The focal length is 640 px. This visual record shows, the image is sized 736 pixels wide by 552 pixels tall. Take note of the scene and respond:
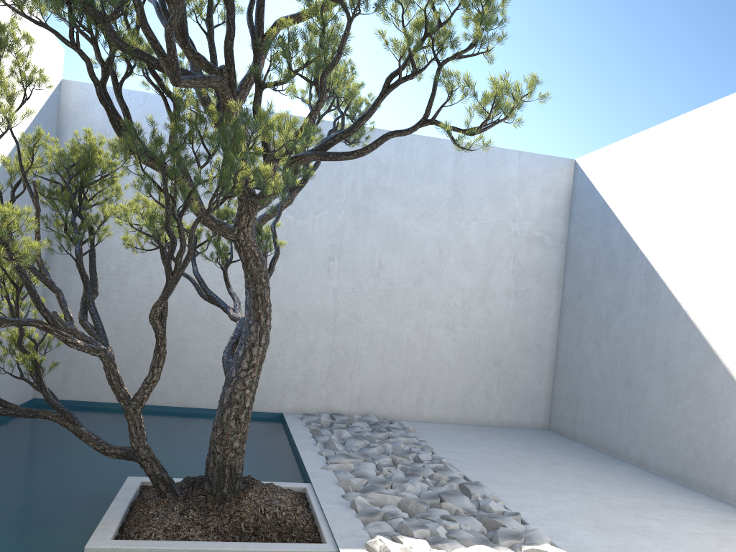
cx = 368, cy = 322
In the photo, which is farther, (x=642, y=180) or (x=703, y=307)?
(x=642, y=180)

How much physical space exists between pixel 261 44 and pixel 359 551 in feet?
7.06

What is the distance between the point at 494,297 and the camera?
20.7 feet

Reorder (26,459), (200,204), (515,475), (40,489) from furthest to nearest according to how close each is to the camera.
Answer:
(515,475) → (26,459) → (40,489) → (200,204)

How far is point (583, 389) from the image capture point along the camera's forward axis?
5899mm

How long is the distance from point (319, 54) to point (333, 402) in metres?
4.28

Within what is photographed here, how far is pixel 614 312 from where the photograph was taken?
5.54 m

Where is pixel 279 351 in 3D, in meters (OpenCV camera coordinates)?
(-0.82, 0.28, 5.90)

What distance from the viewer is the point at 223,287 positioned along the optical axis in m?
5.78

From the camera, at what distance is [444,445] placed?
513 centimetres

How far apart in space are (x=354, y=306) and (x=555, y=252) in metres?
2.14

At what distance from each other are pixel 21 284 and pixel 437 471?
8.58ft

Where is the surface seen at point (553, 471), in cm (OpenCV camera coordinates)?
(133, 107, 456)

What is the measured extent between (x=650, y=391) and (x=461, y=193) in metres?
2.54

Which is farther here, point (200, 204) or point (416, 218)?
point (416, 218)

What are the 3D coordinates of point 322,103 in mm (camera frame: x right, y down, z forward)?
(-156, -745, 2169)

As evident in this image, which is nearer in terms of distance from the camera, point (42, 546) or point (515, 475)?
point (42, 546)

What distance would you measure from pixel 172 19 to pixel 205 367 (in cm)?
416

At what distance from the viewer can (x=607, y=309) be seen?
5.64 metres

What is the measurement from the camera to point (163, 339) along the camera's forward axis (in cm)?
277

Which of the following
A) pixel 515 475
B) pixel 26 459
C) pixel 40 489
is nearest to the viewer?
pixel 40 489

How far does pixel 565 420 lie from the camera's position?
20.3 feet

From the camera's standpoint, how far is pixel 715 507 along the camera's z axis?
3.98 m
